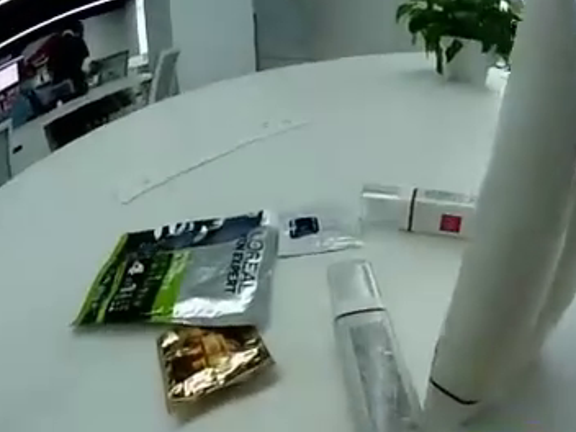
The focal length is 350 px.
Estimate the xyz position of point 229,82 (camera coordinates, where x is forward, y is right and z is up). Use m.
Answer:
(0.953, -0.184, 0.389)

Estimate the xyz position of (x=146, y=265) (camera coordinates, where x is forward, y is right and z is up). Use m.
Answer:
(0.261, -0.115, -0.034)

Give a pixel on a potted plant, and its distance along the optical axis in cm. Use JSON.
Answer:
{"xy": [462, 13], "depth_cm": 68.6}

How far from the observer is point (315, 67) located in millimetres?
1016

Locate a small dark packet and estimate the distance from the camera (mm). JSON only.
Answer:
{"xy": [306, 229], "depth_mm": 271}

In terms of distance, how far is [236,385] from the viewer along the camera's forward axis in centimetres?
16.7

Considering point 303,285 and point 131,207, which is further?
point 131,207

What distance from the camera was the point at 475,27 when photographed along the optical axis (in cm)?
68.4

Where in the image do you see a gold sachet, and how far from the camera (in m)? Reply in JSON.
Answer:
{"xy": [215, 362], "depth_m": 0.175}

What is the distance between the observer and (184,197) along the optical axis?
360mm

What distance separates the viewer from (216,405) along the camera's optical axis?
159mm

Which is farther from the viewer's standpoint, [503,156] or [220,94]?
[220,94]

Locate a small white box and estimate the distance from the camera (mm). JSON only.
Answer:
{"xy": [416, 207], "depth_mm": 242}

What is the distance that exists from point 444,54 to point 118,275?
0.887 meters

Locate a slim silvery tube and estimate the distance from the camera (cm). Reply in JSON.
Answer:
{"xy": [375, 375], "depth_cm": 13.0}

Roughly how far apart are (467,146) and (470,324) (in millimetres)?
376

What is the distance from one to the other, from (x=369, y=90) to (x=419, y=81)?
0.202 metres

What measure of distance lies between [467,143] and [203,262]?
1.178 ft

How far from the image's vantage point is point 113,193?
1.353 feet

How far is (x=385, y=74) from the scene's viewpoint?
86.0cm

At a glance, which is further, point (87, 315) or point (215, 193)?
point (215, 193)

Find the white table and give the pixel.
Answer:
[41, 416]

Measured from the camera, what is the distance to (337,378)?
0.528ft
